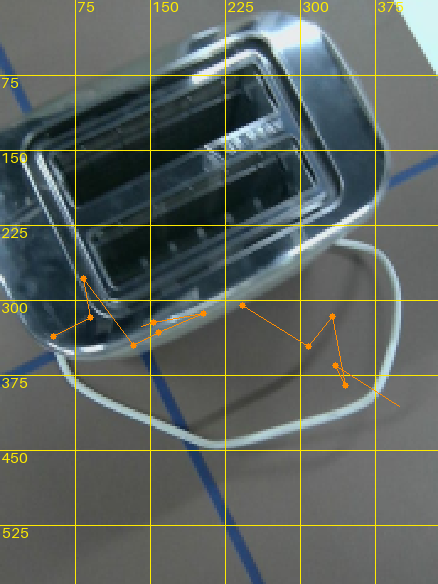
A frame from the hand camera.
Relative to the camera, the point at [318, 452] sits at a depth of 45cm.
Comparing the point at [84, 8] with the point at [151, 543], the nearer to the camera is the point at [151, 543].
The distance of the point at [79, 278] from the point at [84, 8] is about 35cm.
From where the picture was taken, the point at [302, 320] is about 47cm away.
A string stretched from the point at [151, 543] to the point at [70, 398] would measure 15cm.
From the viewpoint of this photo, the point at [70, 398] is 44cm away.
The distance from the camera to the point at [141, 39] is 50cm.
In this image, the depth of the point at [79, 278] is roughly 28cm.
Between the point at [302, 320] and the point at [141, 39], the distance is 32cm.
